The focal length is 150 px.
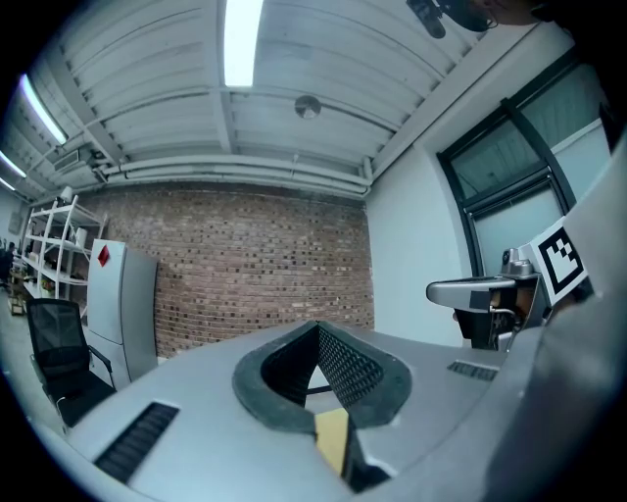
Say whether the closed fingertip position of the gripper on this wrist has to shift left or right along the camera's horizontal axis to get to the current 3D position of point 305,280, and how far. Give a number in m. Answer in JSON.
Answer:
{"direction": "left", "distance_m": 0.123}

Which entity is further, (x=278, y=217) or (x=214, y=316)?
(x=278, y=217)

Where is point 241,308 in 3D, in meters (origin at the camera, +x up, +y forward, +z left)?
(-0.598, 1.368, 0.758)

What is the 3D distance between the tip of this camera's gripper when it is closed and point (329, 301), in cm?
163.6

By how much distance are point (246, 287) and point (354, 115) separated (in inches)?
82.00

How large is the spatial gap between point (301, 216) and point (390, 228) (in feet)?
3.528

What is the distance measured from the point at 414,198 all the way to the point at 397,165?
0.524m

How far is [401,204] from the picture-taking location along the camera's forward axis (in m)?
1.455

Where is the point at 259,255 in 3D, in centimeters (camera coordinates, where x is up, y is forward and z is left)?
(-5.7, 153.9, 60.9)

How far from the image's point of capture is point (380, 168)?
5.280ft

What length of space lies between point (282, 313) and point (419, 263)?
57.07 inches

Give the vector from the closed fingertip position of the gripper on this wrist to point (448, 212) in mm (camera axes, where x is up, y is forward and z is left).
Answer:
(360, 831, -1063)

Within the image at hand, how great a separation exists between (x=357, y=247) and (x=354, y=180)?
2.752 ft

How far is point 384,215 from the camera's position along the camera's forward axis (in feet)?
5.627

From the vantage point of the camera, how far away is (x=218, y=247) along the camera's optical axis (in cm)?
142.9

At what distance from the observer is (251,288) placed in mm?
1441

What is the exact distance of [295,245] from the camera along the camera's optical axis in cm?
167.8

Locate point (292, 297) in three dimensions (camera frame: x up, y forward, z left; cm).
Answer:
(-51.2, 154.2, 24.8)

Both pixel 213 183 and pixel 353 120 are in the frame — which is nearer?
pixel 353 120

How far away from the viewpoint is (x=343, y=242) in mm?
1864

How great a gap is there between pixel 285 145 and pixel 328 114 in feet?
2.039

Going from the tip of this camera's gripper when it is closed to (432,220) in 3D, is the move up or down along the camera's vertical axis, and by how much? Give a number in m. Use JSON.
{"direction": "up", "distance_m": 0.317}

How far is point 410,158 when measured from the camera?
4.173ft

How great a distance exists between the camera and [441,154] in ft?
3.806
